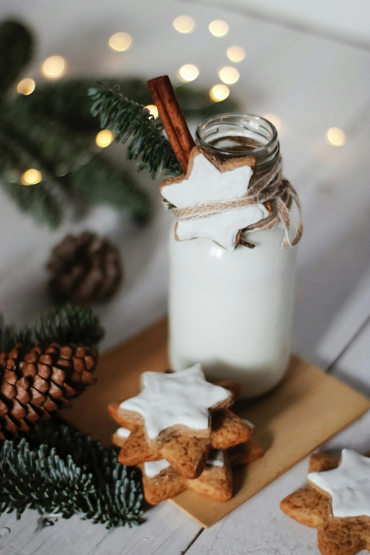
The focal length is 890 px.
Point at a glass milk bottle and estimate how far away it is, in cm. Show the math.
Position in the image: (235, 283)
Endpoints: (237, 114), (242, 396)
Apparent size = √((242 - 237)² + (396 - 114)²) = 282 px
True size ≈ 15.6 cm
Depth = focal length × true size / apparent size = 890 × 15.6 / 282 = 49.2 cm
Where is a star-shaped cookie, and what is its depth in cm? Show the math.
Position in the image: (206, 481)
Endpoints: (143, 477), (262, 456)
Apparent size = √((262 - 143)² + (477 - 456)²) = 121 px
True size ≈ 6.3 cm
Depth = focal length × true size / apparent size = 890 × 6.3 / 121 = 46.3 cm
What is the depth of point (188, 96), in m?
0.66
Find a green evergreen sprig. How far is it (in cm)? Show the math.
Position in the image: (135, 130)
Endpoints: (94, 88), (176, 175)
Apparent size = √((176 - 94)² + (175 - 88)²) = 120 px
True size ≈ 6.1 cm
Depth = focal length × true size / apparent size = 890 × 6.1 / 120 = 45.2 cm
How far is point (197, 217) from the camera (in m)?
0.45
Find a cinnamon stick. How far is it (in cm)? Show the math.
Position in the image: (172, 119)
Endpoints: (157, 77), (185, 171)
Apparent size = √((185 - 157)² + (171 - 77)²) = 98 px
True size ≈ 5.1 cm
Depth = focal length × true size / apparent size = 890 × 5.1 / 98 = 46.3 cm
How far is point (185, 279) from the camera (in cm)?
49.2
